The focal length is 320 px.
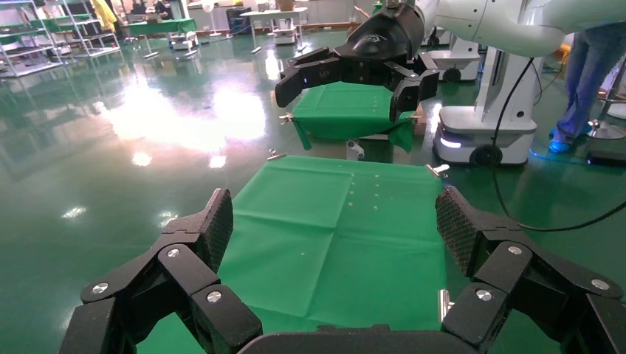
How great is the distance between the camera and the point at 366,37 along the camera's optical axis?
0.366m

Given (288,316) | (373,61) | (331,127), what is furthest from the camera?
(331,127)

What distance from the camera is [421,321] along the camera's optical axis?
61.8 centimetres

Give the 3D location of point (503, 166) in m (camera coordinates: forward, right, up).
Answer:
(2.652, 1.573, 0.122)

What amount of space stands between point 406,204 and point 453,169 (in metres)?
1.941

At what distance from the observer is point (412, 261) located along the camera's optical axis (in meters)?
0.760

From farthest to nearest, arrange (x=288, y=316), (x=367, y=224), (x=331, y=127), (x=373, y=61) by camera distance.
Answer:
(x=331, y=127)
(x=367, y=224)
(x=288, y=316)
(x=373, y=61)

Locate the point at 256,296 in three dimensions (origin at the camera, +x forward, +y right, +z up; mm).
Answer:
(670, -120, -243)

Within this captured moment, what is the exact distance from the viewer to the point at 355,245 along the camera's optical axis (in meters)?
0.804

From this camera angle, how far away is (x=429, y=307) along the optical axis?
2.127ft

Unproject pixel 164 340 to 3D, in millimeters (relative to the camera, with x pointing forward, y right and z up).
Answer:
(587, -274, -294)

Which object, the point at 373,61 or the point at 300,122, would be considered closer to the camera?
the point at 373,61

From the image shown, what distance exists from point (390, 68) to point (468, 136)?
8.457 ft

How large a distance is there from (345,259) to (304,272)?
0.104 meters

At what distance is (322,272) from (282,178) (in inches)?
17.34

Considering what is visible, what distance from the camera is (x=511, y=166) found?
2.651 metres

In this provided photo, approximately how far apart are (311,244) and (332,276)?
11.4 centimetres

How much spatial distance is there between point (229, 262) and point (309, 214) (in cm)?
26.0

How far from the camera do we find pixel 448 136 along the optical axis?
266.7 cm

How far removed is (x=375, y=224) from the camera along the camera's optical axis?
876mm

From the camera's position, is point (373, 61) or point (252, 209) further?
point (252, 209)

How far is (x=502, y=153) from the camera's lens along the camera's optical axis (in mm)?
2626

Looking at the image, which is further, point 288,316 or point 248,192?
point 248,192
